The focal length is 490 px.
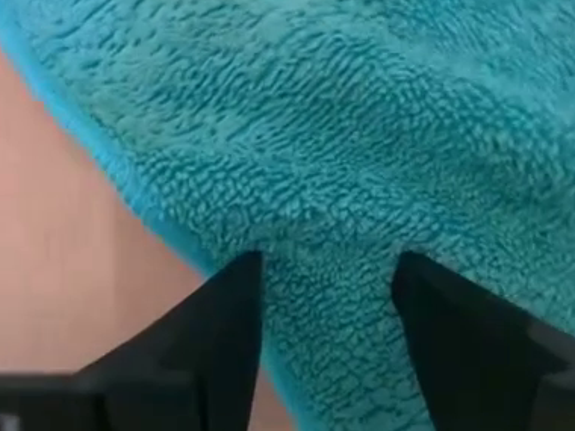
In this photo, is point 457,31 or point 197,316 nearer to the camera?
point 197,316

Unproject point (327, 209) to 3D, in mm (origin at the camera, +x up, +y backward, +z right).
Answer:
(1, -107, 9)

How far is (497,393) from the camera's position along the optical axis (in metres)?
0.067

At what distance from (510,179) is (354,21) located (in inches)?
1.97

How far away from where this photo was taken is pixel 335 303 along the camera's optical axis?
0.356 feet

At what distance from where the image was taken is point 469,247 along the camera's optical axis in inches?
4.24

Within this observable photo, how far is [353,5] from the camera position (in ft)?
0.373

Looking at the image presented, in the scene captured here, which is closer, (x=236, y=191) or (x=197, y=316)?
(x=197, y=316)

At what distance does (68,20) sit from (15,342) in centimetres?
7.7

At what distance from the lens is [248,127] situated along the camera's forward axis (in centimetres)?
11.3

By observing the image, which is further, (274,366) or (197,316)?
(274,366)

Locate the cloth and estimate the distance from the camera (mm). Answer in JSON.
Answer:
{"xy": [324, 288], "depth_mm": 109}

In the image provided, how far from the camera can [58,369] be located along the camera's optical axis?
11.0 centimetres

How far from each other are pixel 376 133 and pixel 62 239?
0.076 meters

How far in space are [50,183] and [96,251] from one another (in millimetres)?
20

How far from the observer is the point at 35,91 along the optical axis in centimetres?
11.6

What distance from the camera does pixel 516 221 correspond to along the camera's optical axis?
10.8 centimetres

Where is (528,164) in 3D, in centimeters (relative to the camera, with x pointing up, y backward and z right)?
(1.1, -10.5, 5.2)
